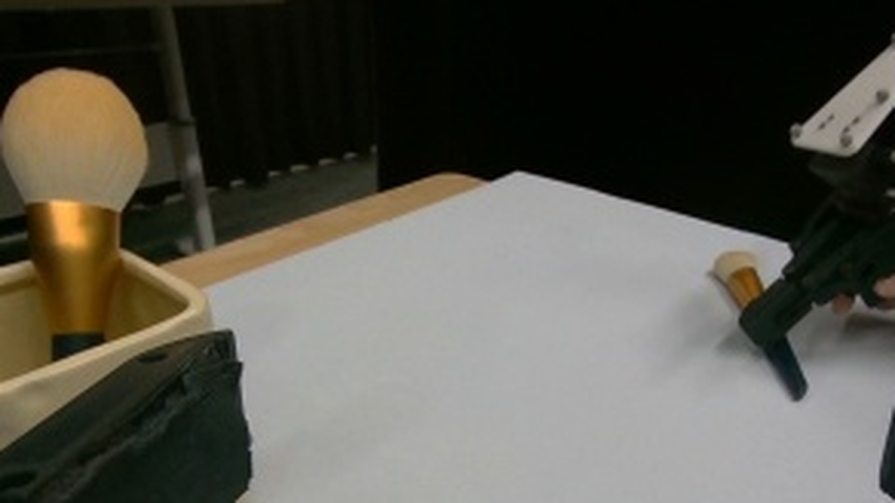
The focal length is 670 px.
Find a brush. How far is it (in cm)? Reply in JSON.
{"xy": [72, 136], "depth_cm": 22.6}
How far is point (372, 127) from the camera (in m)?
2.71
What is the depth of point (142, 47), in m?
1.77
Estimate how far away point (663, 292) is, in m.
0.49
